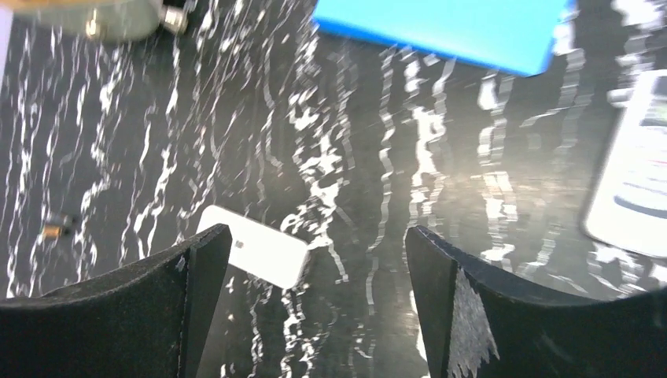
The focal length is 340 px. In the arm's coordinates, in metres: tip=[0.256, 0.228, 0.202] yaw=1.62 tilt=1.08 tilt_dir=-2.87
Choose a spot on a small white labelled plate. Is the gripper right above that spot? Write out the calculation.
Small white labelled plate: pixel (270, 253)
Spot straight below the gripper: (397, 240)
Offset right in the picture ≈ -0.124 m
Offset up in the picture ≈ -0.011 m
Picture right, in the arm's axes = (cos(yaw), sin(yaw)) = (cos(1.62), sin(1.62)) = (-0.049, 0.999)
Picture up, in the arm's axes = (-sin(yaw), cos(yaw)) = (-0.999, -0.049)
Move = offset right × picture right + offset up × picture up = -0.124 × (-0.049, 0.999) + (-0.011) × (-0.999, -0.049) = (0.017, -0.123) m
New position = tip + move = (0.256, 0.228) + (0.017, -0.123) = (0.273, 0.105) m
Distance to move = √(0.017² + (-0.123)²) = 0.124 m
Lined up (within 0.02 m)? 0.124 ≥ 0.02, so no
